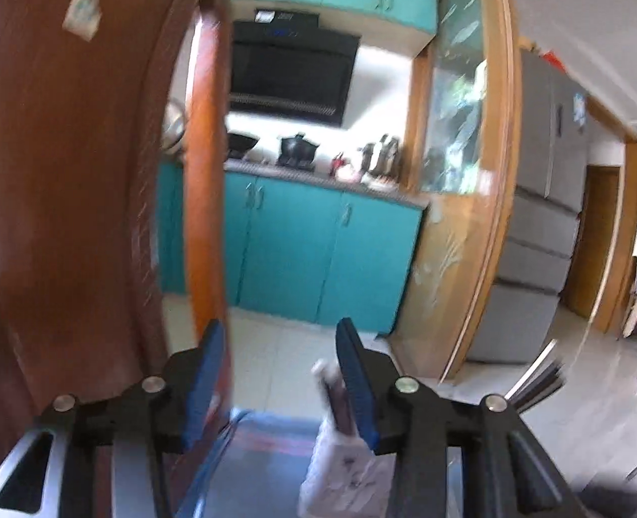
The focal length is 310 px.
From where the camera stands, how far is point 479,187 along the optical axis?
97.1cm

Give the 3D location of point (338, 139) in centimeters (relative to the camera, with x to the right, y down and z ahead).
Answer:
(13.1, -71.6, 177.7)

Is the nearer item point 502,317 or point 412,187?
point 502,317

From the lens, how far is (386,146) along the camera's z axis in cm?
165.8

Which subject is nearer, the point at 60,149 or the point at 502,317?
the point at 60,149

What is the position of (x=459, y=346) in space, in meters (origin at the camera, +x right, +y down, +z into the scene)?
(0.482, 0.291, 0.942)

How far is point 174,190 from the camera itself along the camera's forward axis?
1327mm

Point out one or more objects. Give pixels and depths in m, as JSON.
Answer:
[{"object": "white utensil holder", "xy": [344, 473], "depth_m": 0.213}, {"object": "table", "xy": [250, 502], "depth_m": 0.239}]

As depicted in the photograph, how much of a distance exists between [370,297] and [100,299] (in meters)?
1.452

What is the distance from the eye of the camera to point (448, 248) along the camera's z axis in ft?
3.812

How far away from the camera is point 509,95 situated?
0.761 m

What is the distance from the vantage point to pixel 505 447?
5.2cm

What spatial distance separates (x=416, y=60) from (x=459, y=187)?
43.29 inches

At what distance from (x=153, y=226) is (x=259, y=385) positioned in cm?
100.5

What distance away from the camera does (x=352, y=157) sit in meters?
1.807

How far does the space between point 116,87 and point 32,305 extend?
0.118 meters

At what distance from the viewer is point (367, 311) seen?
1540 millimetres

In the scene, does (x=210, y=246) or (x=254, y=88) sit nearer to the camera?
(x=210, y=246)
